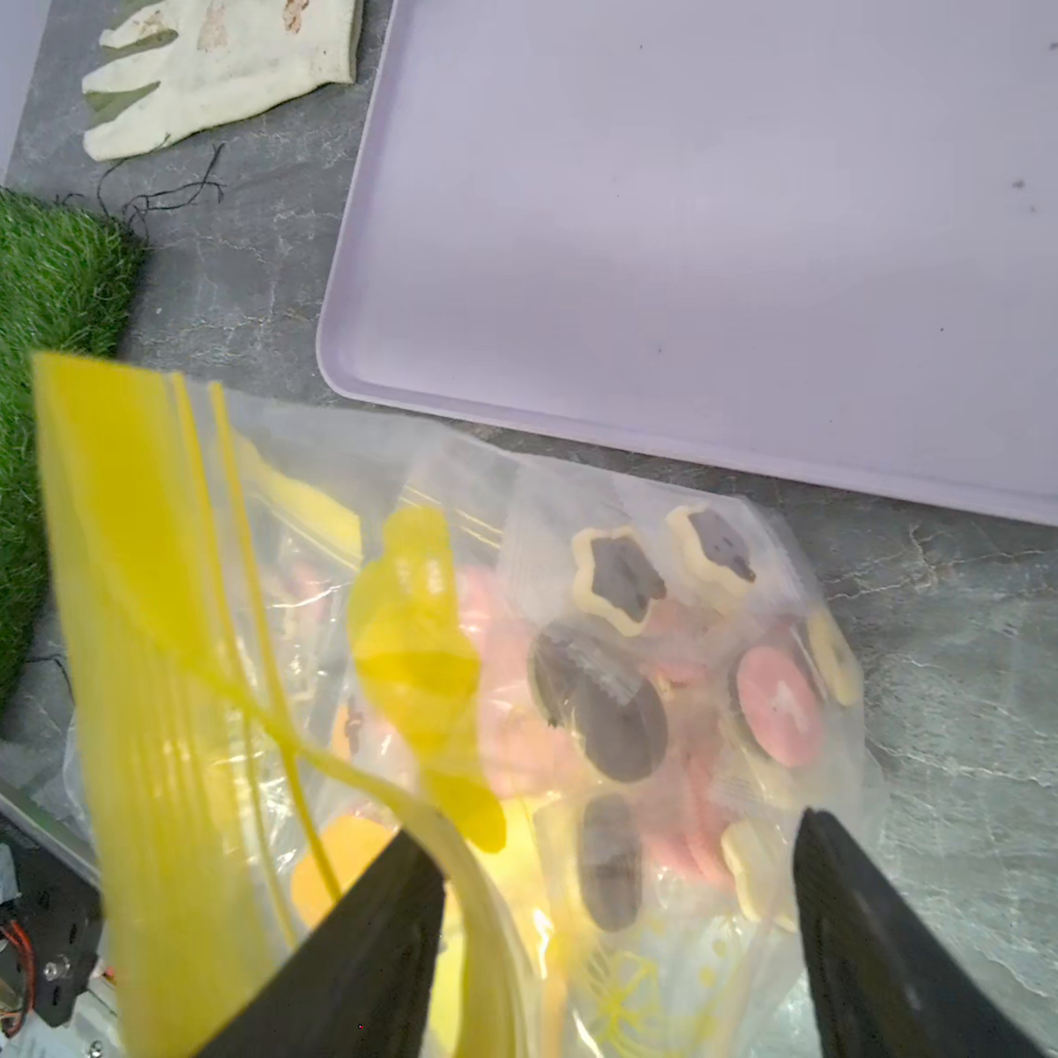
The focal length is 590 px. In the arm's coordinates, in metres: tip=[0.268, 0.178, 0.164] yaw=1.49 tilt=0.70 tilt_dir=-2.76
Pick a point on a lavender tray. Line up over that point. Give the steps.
Lavender tray: pixel (772, 230)
Where the gripper would land: (750, 711)
Offset right in the image ≈ 0.015 m
Offset up in the image ≈ 0.186 m
Image right, in the arm's axes = (cos(yaw), sin(yaw)) = (cos(1.49), sin(1.49)) = (0.081, 0.997)
Image up, in the arm's axes = (-sin(yaw), cos(yaw)) = (-0.997, 0.081)
Move = offset right * image right + offset up * image up = 0.015 * (0.081, 0.997) + 0.186 * (-0.997, 0.081) = (-0.184, 0.030) m
Goal = tip + move = (0.268, 0.178) + (-0.184, 0.030) = (0.084, 0.208) m
Length of the move = sqrt((-0.184)^2 + 0.030^2) = 0.186 m
Lined up before moving (within 0.02 m)? 0.186 >= 0.02, so no
